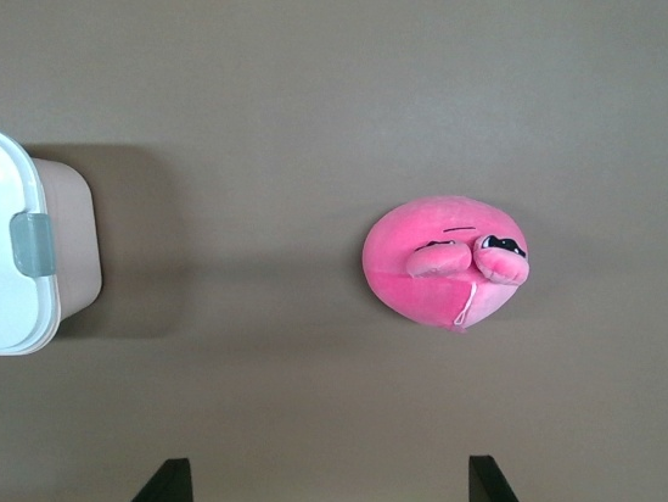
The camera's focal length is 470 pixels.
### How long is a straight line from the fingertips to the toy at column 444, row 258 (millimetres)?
300 millimetres

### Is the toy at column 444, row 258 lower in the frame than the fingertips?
no

